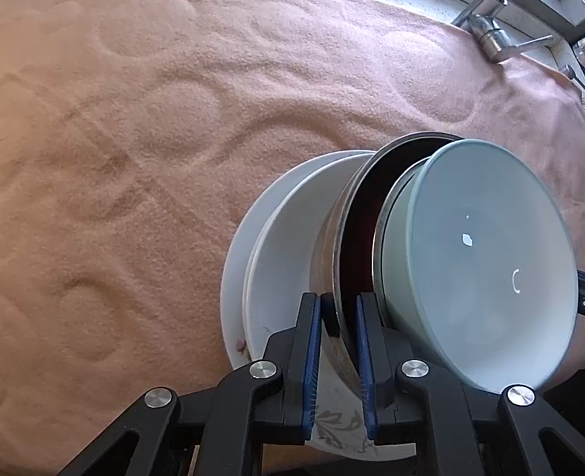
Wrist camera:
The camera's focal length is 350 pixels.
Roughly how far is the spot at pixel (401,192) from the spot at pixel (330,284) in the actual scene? 43 millimeters
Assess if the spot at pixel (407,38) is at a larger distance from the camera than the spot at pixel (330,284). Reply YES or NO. YES
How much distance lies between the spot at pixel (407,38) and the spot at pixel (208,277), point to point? 311 millimeters
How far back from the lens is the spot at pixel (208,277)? 209 millimeters
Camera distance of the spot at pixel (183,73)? 230 millimeters
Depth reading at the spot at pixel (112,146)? 205 millimeters
